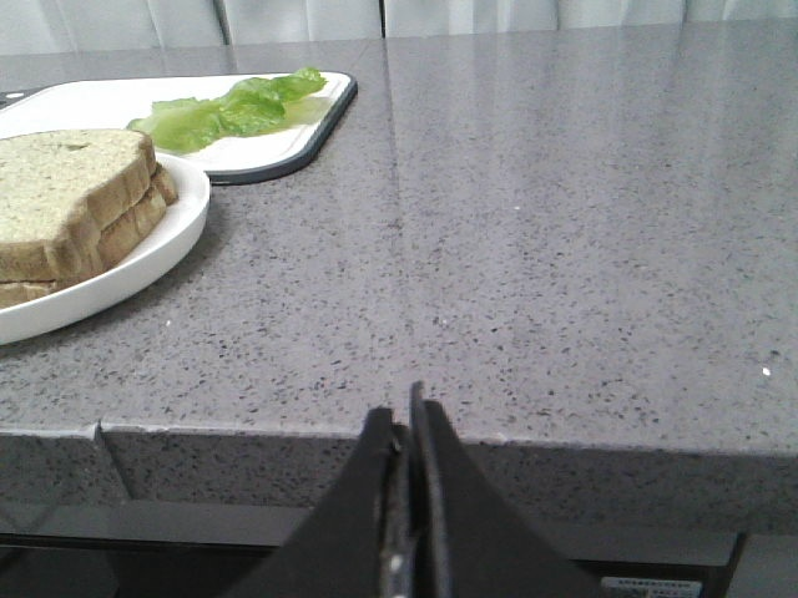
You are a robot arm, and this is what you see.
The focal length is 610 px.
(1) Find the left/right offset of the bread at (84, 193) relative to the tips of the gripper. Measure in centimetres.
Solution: 14.3 cm to the left.
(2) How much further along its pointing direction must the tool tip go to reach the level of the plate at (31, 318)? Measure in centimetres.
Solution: Approximately 11.9 cm.
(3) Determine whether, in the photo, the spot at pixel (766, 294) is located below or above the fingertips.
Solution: Above.
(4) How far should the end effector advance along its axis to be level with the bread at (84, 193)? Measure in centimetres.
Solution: Approximately 17.3 cm.
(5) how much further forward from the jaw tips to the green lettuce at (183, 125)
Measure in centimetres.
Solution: Approximately 32.7 cm.
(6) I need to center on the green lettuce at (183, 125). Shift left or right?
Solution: Left.
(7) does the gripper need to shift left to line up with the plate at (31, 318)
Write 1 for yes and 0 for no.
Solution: 1
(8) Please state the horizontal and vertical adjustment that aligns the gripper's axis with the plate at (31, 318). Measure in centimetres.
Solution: 14.3 cm to the left, 2.5 cm down.
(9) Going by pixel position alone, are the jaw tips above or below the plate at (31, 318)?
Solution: Below.
